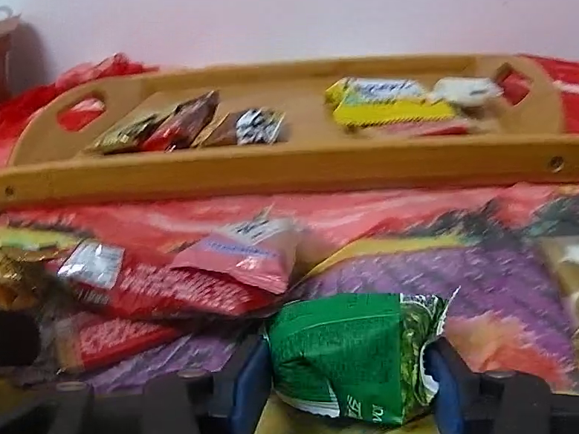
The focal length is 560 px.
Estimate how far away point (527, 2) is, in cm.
66.1
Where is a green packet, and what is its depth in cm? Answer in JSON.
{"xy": [347, 355], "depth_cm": 13.3}
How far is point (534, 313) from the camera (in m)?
0.202
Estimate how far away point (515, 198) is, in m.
0.277
